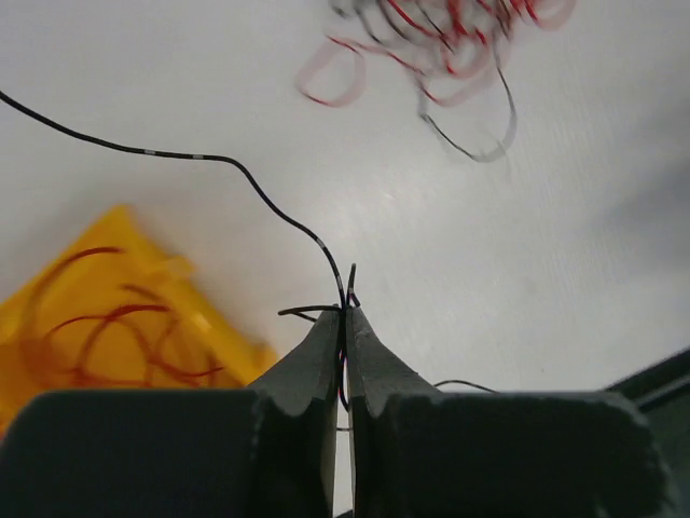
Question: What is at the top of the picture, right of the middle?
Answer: A tangle of red and black wires

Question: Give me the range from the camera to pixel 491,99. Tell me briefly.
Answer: Maybe 12.7 inches.

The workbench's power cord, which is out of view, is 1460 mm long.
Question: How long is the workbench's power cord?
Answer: The workbench's power cord is 1460 mm long.

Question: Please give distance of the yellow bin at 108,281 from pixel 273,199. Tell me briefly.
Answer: Estimated: 4.9 inches.

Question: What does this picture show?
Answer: Dark gripper fingers hold thin black wire above a pale surface, with a yellow bin and a tangle of red and black wires nearby.

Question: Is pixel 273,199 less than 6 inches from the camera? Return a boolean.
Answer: False

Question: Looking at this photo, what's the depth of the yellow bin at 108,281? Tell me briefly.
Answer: About 11.0 inches from the camera.

